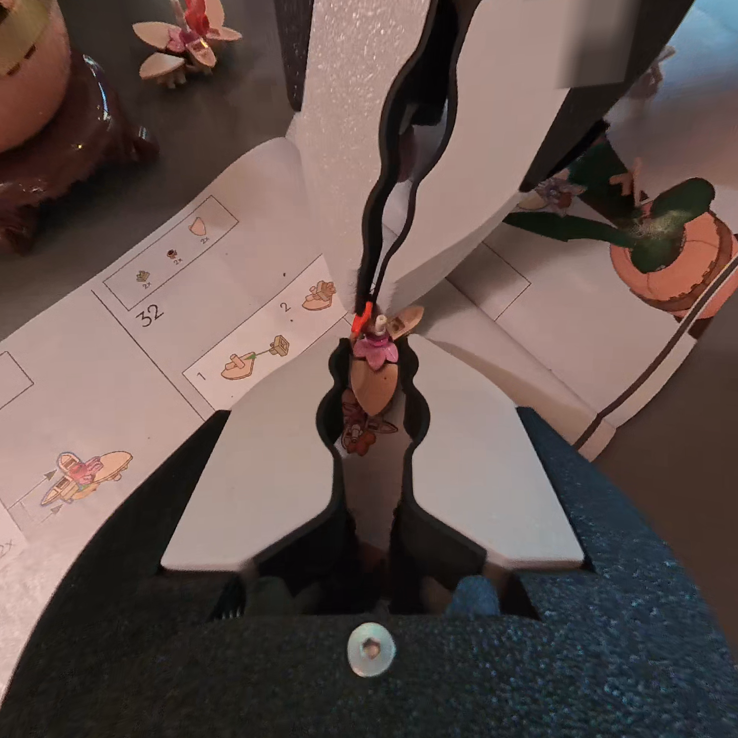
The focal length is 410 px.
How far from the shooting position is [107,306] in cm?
15.6

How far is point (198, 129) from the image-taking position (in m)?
0.179

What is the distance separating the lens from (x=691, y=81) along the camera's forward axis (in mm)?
183

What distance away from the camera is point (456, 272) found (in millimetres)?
158

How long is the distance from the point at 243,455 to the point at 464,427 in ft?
0.155

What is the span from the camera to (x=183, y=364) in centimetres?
14.9

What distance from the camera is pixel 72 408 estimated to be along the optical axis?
145 mm

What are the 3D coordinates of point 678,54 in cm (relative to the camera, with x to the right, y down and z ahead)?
(14.5, -14.8, 18.8)

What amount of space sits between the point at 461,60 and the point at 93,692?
0.421 ft

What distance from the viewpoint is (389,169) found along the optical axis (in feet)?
0.345

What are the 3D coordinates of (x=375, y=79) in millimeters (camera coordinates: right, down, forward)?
(2, -69, 96)

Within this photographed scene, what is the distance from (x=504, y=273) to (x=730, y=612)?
0.131 meters

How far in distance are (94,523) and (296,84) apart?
0.145 m

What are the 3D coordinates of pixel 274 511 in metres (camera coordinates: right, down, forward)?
(-0.017, 0.025, 0.072)

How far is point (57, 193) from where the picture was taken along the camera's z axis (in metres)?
0.148

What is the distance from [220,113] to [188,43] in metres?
0.030

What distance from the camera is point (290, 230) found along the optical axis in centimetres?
16.4
